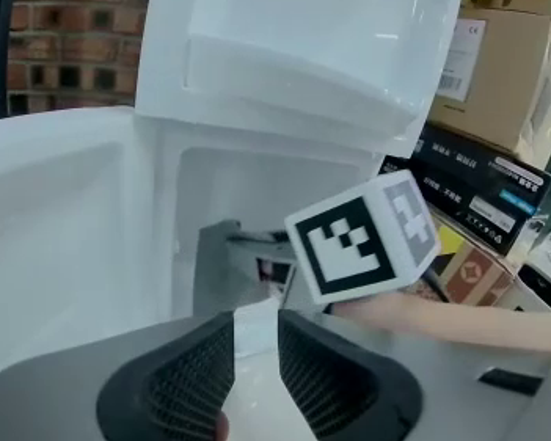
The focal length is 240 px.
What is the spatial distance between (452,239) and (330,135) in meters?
0.325

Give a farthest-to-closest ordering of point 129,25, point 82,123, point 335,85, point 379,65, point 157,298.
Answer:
point 129,25, point 157,298, point 379,65, point 335,85, point 82,123

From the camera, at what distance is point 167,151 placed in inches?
6.70

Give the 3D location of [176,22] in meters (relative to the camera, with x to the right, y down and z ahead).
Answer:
(-0.057, -0.114, 0.101)

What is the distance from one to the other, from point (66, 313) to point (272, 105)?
0.246 m

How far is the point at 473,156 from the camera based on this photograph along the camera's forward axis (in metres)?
0.351

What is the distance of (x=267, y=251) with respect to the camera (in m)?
0.203

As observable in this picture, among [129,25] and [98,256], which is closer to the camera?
[98,256]

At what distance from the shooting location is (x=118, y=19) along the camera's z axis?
0.943 feet

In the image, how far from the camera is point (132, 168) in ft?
0.484

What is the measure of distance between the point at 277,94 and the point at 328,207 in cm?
8.0

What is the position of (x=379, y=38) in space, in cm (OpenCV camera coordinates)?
(10.7, -17.8, 18.5)

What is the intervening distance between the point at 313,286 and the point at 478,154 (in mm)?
415

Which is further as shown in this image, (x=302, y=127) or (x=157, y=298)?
(x=157, y=298)

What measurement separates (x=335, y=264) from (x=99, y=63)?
0.521 m

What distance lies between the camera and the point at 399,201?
13.4 centimetres

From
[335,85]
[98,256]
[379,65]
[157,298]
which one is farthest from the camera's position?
[157,298]

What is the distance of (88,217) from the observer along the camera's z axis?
14.0 cm

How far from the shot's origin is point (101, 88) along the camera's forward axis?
1.149ft

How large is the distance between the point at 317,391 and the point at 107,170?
16.9 centimetres

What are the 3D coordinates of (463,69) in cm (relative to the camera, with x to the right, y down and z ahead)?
(31.6, -23.4, 28.4)

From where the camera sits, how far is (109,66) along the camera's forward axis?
0.333 m

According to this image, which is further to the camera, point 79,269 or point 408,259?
point 79,269
